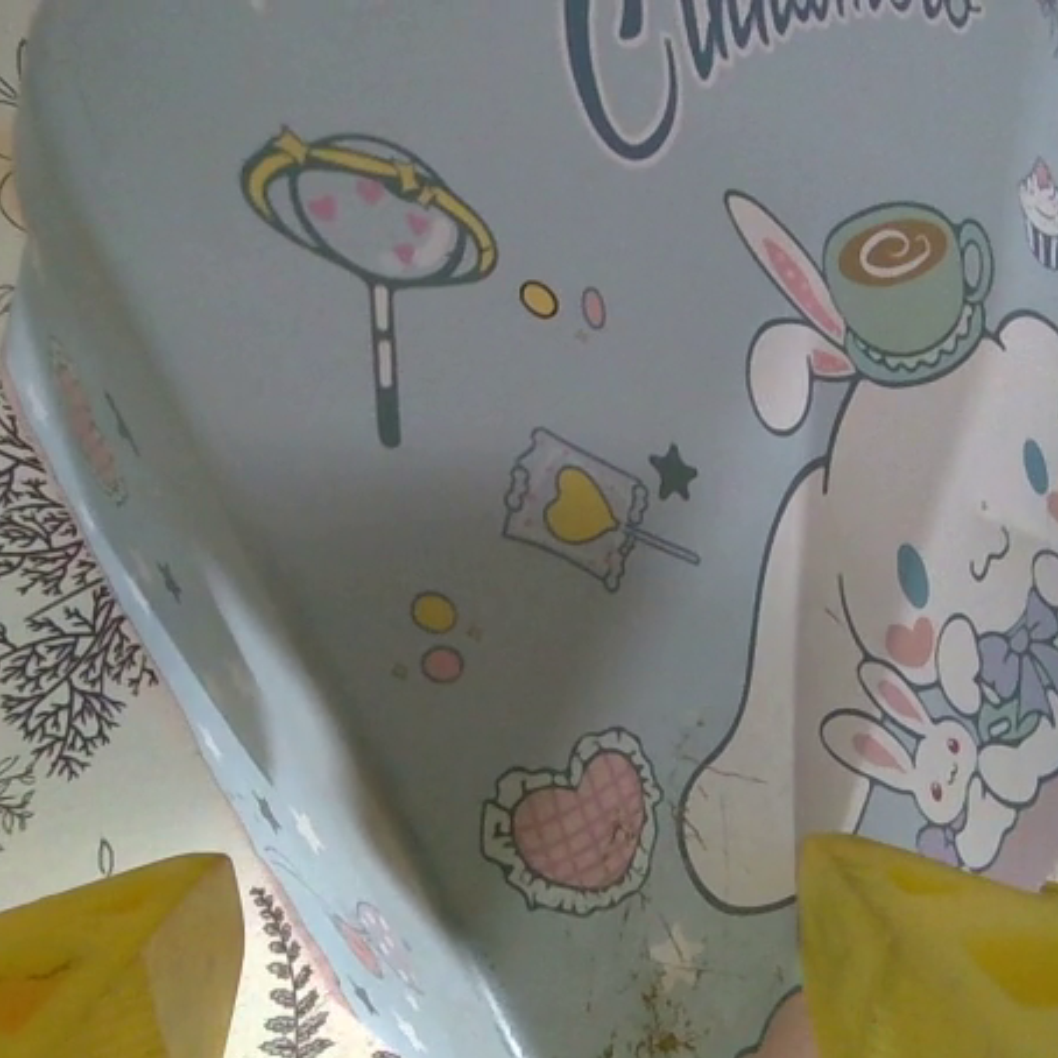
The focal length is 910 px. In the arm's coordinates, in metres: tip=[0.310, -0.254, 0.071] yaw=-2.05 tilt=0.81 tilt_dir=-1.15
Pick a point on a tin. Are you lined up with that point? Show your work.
Tin: pixel (441, 467)
Where the gripper would land if it went straight down: (512, 892)
Error right in the image: about -0.017 m
Error up in the image: about 0.039 m
Image right, in the arm's axes = (cos(yaw), sin(yaw)) = (cos(-2.05), sin(-2.05)) = (-0.461, -0.887)
Image up, in the arm's axes = (-sin(yaw), cos(yaw)) = (0.887, -0.461)
Move = error right * image right + error up * image up = -0.017 * (-0.461, -0.887) + 0.039 * (0.887, -0.461) = (0.042, -0.003) m
Target = tip + move = (0.310, -0.254) + (0.042, -0.003) = (0.352, -0.257) m
Distance to move = sqrt(0.042^2 + (-0.003)^2) = 0.042 m
Lined up (within 0.02 m)? 0.042 >= 0.02, so no
